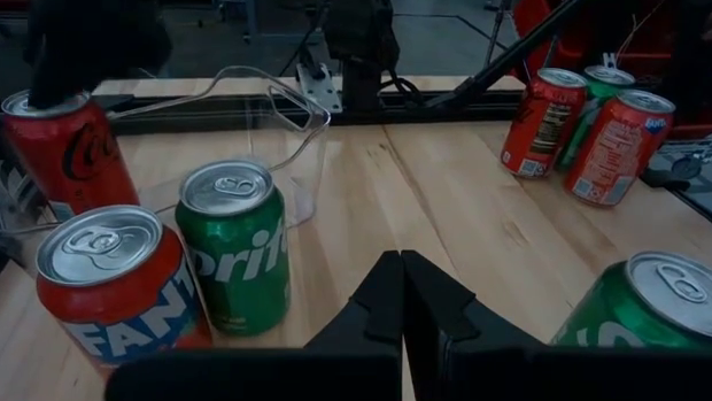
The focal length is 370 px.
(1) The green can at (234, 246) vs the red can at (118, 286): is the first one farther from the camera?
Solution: yes
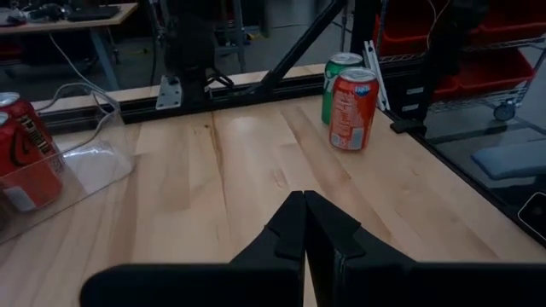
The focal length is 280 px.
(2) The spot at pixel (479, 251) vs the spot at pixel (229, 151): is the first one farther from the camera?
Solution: no
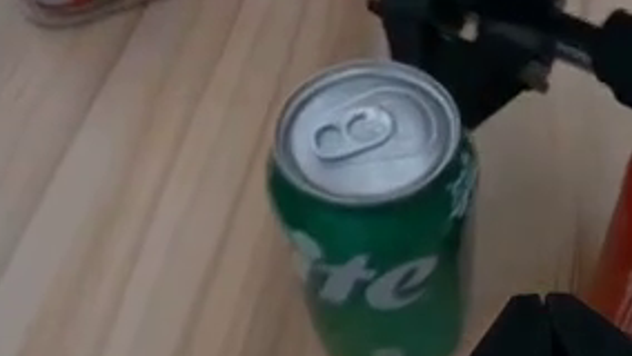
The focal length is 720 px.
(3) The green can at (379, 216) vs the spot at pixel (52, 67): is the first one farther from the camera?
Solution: no
